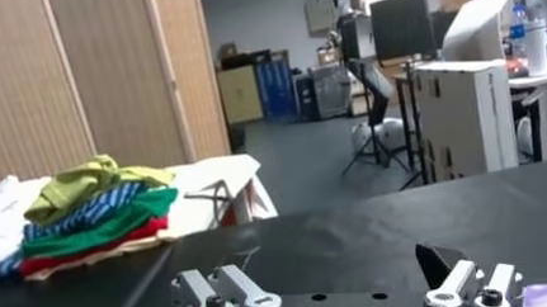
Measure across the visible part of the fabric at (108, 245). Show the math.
Physical size: about 22.8 cm
Endpoints: (21, 273), (166, 227)
Apparent size = sqrt((166 - 21)^2 + (273 - 227)^2) = 152 px
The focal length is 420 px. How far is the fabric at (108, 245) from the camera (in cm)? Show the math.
Distance = focal length * physical size / apparent size = 420 * 22.8 / 152 = 63.0 cm
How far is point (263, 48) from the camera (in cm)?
703.9
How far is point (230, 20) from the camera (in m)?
6.947
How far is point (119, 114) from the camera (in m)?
2.118
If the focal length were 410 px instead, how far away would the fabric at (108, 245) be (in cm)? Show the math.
Distance = focal length * physical size / apparent size = 410 * 22.8 / 152 = 61.5 cm
